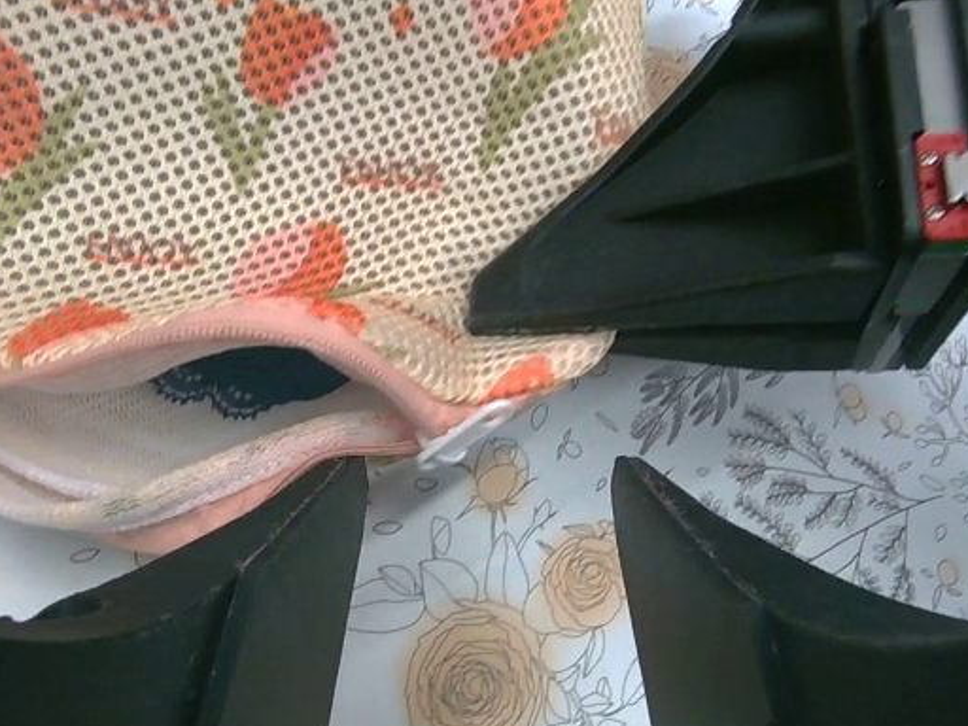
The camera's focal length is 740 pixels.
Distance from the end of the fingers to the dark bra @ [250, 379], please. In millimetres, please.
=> 60 mm.
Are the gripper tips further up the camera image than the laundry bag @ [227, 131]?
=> No.
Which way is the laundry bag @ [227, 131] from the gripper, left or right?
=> Left.
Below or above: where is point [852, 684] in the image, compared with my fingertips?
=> Below.
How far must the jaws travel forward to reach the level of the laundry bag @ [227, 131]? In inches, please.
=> 2.3 in.
